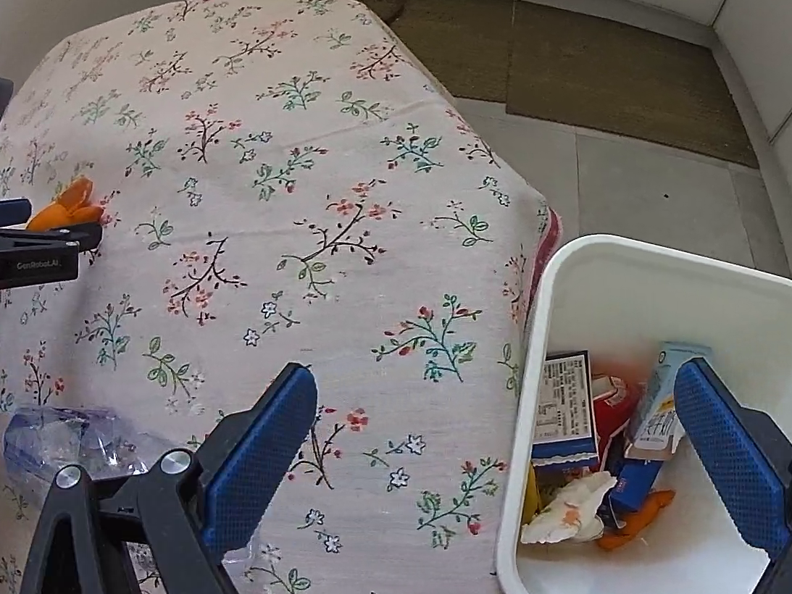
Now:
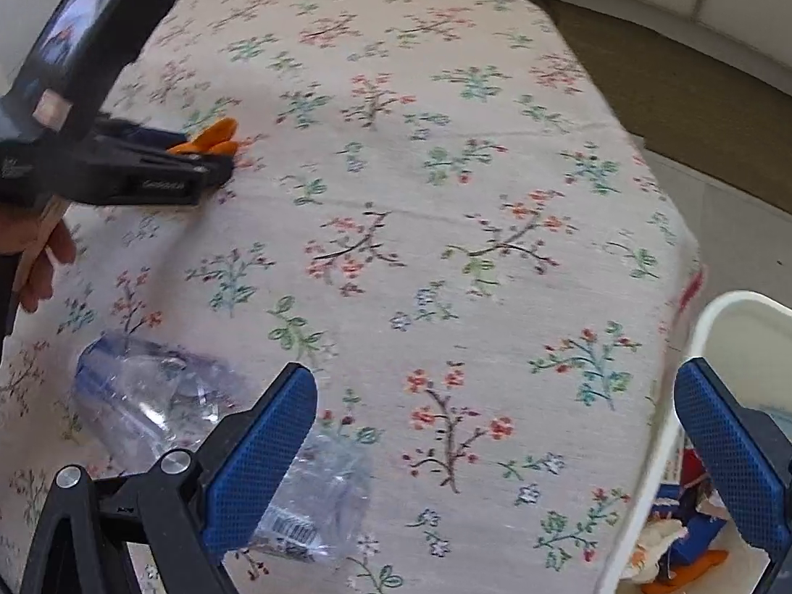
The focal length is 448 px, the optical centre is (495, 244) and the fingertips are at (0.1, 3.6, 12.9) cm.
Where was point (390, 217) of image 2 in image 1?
[229, 241]
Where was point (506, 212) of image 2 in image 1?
[331, 211]
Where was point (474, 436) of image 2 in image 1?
[334, 432]
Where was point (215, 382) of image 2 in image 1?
[110, 430]
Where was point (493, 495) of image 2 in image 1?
[365, 485]
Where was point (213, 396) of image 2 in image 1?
[116, 443]
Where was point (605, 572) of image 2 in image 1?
[497, 542]
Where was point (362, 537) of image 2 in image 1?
[264, 547]
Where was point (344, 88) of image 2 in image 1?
[178, 127]
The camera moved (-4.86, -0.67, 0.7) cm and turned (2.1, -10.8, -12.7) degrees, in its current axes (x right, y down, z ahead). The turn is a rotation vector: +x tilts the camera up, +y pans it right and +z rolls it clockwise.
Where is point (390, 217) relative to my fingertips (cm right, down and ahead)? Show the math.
Same point in image 1: (229, 241)
Lens distortion: too large to triangulate
Depth by eye ≈ 24.9 cm
Right of the camera = (x - centre x) · depth / focal length = (390 - 495) · 24.9 / 448 = -5.8 cm
Down from the camera = (y - centre y) · depth / focal length = (217 - 244) · 24.9 / 448 = -1.5 cm
From the fingertips = (right, down, depth) - fingertips = (-5.8, -1.5, 24.9) - (0.1, 3.6, 12.9) = (-5.9, -5.1, 12.0) cm
Between the fingers? no
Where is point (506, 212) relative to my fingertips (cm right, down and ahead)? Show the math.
Same point in image 1: (331, 211)
Lens distortion: too large to triangulate
Depth by eye ≈ 25.8 cm
Right of the camera = (x - centre x) · depth / focal length = (506 - 495) · 25.8 / 448 = 0.6 cm
Down from the camera = (y - centre y) · depth / focal length = (212 - 244) · 25.8 / 448 = -1.8 cm
From the fingertips = (right, down, depth) - fingertips = (0.6, -1.8, 25.8) - (0.1, 3.6, 12.9) = (0.5, -5.4, 12.9) cm
Between the fingers? no
